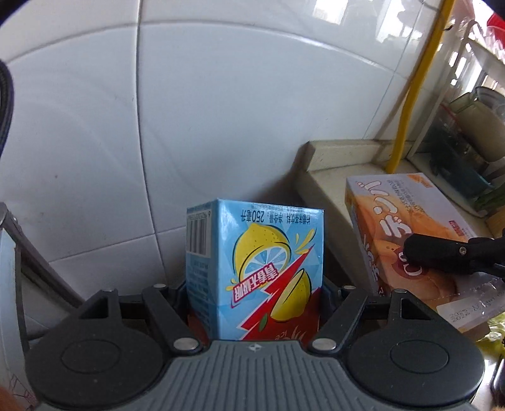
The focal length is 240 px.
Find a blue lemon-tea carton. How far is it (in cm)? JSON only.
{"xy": [252, 269], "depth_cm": 9.1}
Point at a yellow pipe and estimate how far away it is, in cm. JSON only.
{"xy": [410, 94], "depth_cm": 27.8}
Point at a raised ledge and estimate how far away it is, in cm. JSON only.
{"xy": [341, 151], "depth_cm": 30.8}
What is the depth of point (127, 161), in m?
0.189
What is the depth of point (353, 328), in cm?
6.7
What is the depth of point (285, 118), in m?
0.239
